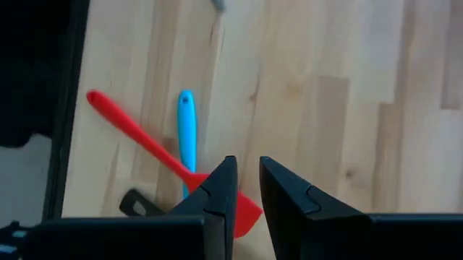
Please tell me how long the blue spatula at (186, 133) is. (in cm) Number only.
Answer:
7.4
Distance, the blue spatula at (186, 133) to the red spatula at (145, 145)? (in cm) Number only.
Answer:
4.3
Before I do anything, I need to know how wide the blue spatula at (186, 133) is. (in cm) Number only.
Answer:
1.7
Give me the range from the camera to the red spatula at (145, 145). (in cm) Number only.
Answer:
22.8
